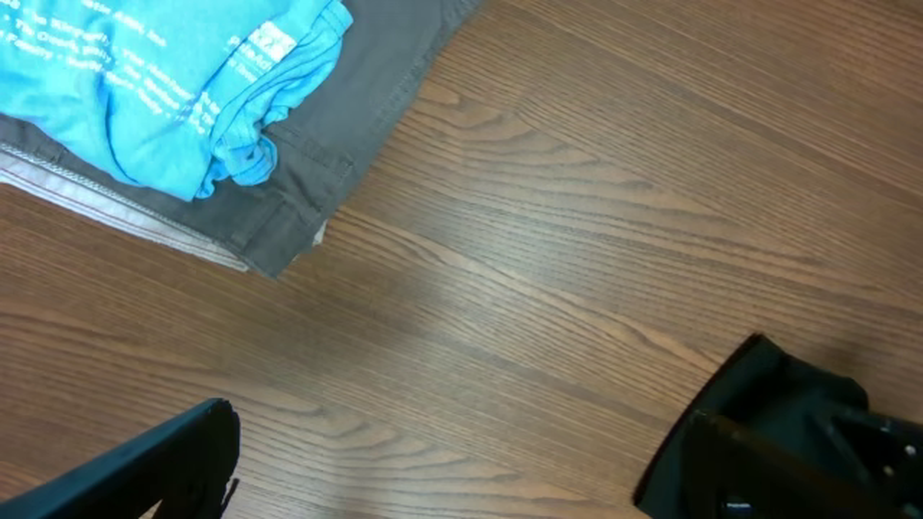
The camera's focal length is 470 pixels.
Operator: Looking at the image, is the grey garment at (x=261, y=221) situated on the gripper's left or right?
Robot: left
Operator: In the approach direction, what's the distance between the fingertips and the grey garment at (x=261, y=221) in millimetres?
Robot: 211 mm
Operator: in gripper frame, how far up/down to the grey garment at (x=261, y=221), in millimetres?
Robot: 38 mm down
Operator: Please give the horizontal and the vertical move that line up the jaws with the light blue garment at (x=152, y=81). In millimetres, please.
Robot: 185 mm to the left; 47 mm up
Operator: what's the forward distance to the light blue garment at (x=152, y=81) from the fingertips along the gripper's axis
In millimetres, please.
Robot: 223 mm
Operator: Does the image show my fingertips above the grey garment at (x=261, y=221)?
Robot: no
